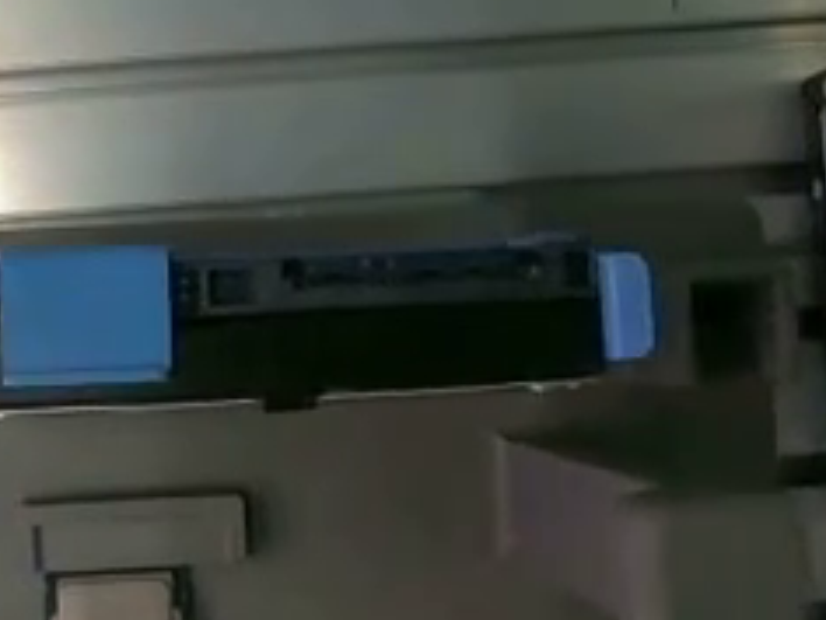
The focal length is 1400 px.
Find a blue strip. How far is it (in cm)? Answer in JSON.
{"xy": [82, 306], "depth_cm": 21.3}
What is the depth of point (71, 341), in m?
0.21
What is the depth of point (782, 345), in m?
0.33
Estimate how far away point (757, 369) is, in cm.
34.4
